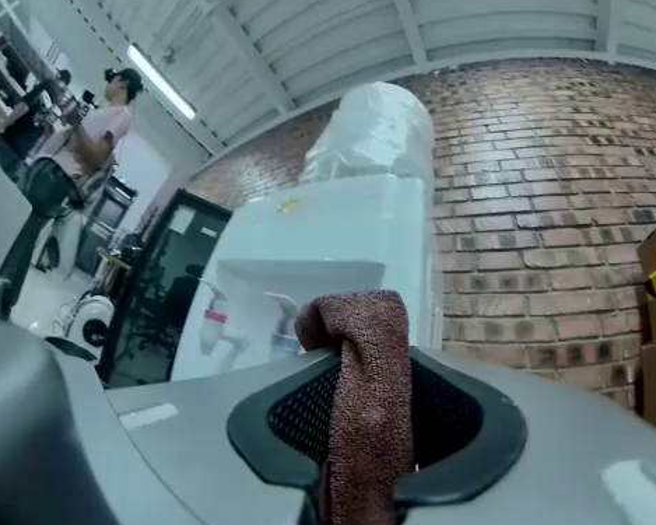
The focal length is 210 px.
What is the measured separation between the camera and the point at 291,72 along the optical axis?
5.841 feet

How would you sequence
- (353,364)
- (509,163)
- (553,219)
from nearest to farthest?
(353,364), (553,219), (509,163)

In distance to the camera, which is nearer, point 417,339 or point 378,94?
point 417,339

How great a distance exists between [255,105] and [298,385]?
308.4 cm

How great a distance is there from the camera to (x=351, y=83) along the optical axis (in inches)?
67.83

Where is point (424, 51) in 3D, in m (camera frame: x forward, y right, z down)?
(1.107, 0.685, -1.726)

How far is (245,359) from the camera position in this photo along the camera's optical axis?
0.238 metres

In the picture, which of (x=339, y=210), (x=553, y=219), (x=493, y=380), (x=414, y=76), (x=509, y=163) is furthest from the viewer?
(x=414, y=76)

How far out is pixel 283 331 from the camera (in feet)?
0.520

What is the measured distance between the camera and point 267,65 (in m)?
1.747

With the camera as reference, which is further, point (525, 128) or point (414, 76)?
point (414, 76)

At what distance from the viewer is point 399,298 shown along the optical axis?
10.1 cm

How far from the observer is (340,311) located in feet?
0.336

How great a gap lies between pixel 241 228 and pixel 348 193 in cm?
16.8

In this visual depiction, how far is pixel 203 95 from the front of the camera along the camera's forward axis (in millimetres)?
2258

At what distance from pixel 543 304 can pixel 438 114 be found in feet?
3.196

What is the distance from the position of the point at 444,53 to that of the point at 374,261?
2.185 m

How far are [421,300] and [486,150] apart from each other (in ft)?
2.628

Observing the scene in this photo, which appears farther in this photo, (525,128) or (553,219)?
(525,128)

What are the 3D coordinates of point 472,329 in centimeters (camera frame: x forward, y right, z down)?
(41.7, 33.2, 16.9)

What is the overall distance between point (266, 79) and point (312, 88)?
51.3cm

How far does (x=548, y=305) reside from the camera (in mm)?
321

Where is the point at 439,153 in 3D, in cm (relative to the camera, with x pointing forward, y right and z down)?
(69.1, 43.1, -43.7)
